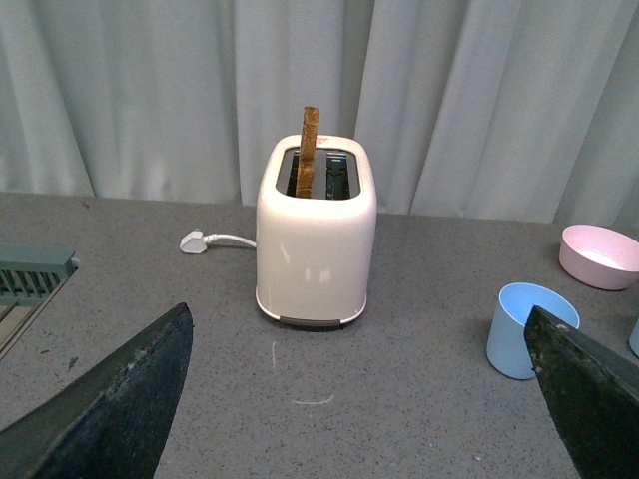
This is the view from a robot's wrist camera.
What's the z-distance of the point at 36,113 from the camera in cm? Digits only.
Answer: 62.6
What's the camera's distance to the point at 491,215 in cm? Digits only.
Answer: 72.1
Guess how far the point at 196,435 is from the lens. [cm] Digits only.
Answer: 35.7
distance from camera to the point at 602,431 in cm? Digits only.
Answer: 7.5
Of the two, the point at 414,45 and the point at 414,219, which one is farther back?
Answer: point at 414,219
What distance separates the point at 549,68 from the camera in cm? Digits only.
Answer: 57.5
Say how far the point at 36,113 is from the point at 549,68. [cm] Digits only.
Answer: 78.7
